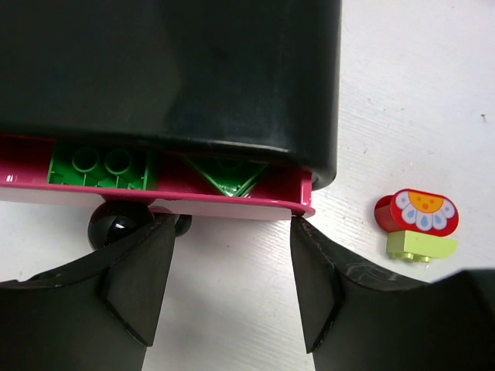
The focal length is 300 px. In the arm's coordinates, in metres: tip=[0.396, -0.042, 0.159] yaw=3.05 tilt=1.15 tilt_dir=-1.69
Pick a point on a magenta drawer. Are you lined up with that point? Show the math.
Magenta drawer: at (232, 207)
Where the gripper would land, going straight down: (230, 222)
Gap right in the picture ≈ 0.001 m
Gap up in the picture ≈ 0.004 m
Picture right, in the arm's axes = (cos(yaw), sin(yaw)) = (cos(3.05), sin(3.05)) = (-0.996, 0.091)
Picture up, in the arm's axes = (-sin(yaw), cos(yaw)) = (-0.091, -0.996)
Move = gap right × picture right + gap up × picture up = 0.001 × (-0.996, 0.091) + 0.004 × (-0.091, -0.996) = (-0.001, -0.004) m
New position = tip + move = (0.396, -0.042) + (-0.001, -0.004) = (0.395, -0.046) m
Length of the move = √((-0.001)² + (-0.004)²) = 0.004 m
Lined up (within 0.02 m)? 0.004 < 0.02, so yes
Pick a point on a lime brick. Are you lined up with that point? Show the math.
Lime brick: at (418, 246)
Where the gripper would land, going straight down: (230, 222)
Gap right in the picture ≈ 0.168 m
Gap up in the picture ≈ -0.002 m
Picture right, in the arm's axes = (cos(yaw), sin(yaw)) = (cos(3.05), sin(3.05)) = (-0.996, 0.091)
Picture up, in the arm's axes = (-sin(yaw), cos(yaw)) = (-0.091, -0.996)
Move = gap right × picture right + gap up × picture up = 0.168 × (-0.996, 0.091) + (-0.002) × (-0.091, -0.996) = (-0.167, 0.017) m
New position = tip + move = (0.396, -0.042) + (-0.167, 0.017) = (0.229, -0.025) m
Length of the move = √((-0.167)² + 0.017²) = 0.168 m
Lined up (within 0.02 m)? 0.168 ≥ 0.02, so no
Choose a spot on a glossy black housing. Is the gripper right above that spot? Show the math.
Glossy black housing: at (170, 69)
Where the gripper would land, going straight down: (230, 222)
Gap right in the picture ≈ -0.026 m
Gap up in the picture ≈ 0.057 m
Picture right, in the arm's axes = (cos(yaw), sin(yaw)) = (cos(3.05), sin(3.05)) = (-0.996, 0.091)
Picture up, in the arm's axes = (-sin(yaw), cos(yaw)) = (-0.091, -0.996)
Move = gap right × picture right + gap up × picture up = -0.026 × (-0.996, 0.091) + 0.057 × (-0.091, -0.996) = (0.021, -0.059) m
New position = tip + move = (0.396, -0.042) + (0.021, -0.059) = (0.417, -0.101) m
Length of the move = √(0.021² + (-0.059)²) = 0.063 m
Lined up (within 0.02 m)? 0.063 ≥ 0.02, so no
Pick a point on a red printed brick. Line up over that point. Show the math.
Red printed brick: at (418, 210)
Where the gripper would land, going straight down: (230, 222)
Gap right in the picture ≈ 0.171 m
Gap up in the picture ≈ 0.030 m
Picture right, in the arm's axes = (cos(yaw), sin(yaw)) = (cos(3.05), sin(3.05)) = (-0.996, 0.091)
Picture up, in the arm's axes = (-sin(yaw), cos(yaw)) = (-0.091, -0.996)
Move = gap right × picture right + gap up × picture up = 0.171 × (-0.996, 0.091) + 0.030 × (-0.091, -0.996) = (-0.173, -0.014) m
New position = tip + move = (0.396, -0.042) + (-0.173, -0.014) = (0.223, -0.056) m
Length of the move = √((-0.173)² + (-0.014)²) = 0.174 m
Already lined up (within 0.02 m)? 0.174 ≥ 0.02, so no
